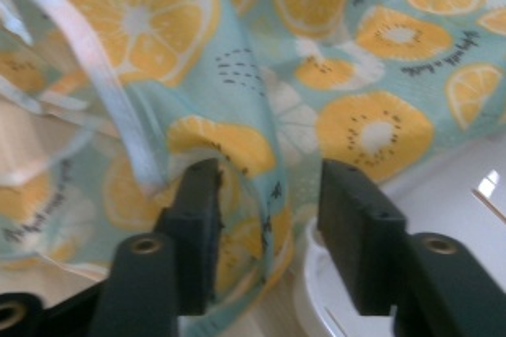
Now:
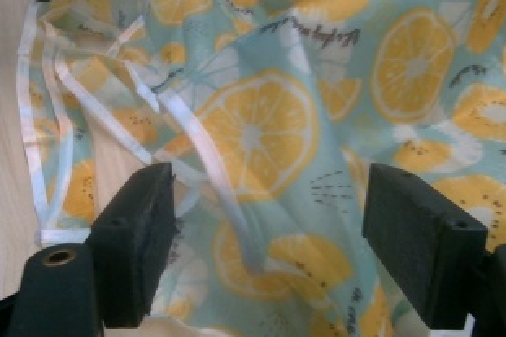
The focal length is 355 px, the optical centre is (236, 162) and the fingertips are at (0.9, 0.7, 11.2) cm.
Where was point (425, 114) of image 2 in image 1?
[329, 31]
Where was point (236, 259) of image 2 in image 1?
[125, 194]
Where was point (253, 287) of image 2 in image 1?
[139, 218]
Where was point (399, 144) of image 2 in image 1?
[301, 58]
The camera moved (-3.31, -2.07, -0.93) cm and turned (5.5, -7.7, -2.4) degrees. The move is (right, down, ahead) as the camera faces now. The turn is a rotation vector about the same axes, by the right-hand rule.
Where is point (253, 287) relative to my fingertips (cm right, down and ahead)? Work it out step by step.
Match in image 1: (139, 218)
Lens distortion: small
With the camera's turn undone = (139, 218) rotated by (-5.5, 7.7, 2.4) degrees = (184, 248)
Parallax in x = 184 - 253 = -69 px
Pixels from centre = 184 - 236 = -52 px
Depth = (focal length * move right - pixels from centre * move ahead) / parallax = (355 * (-3.31) - (-52) * (-0.93)) / (-69) = (-1175.05 - 48.36) / (-69) = -1223.41 / (-69) = 17.7 cm
Right of the camera = (x - centre x) * depth / focal length = (253 - 236) * 17.7 / 355 = 0.8 cm
Down from the camera = (y - centre y) * depth / focal length = (287 - 162) * 17.7 / 355 = 6.2 cm
From the fingertips = (right, down, depth) - fingertips = (0.8, 6.2, 17.7) - (0.9, 0.7, 11.2) = (-0.1, 5.5, 6.5) cm
If I closed now, would that point be between the fingertips? no
